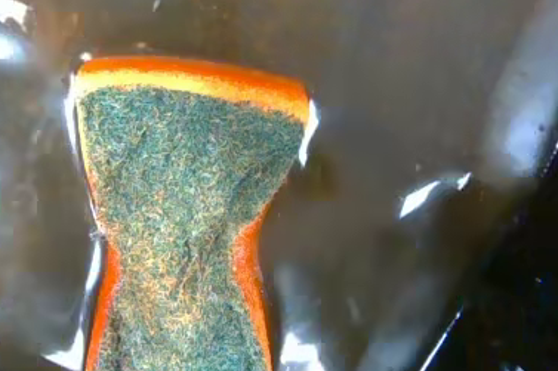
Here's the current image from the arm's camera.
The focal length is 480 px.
Query: The distance from the gripper fingertips to the green-faced orange sponge is what?
Result: 4.5 cm
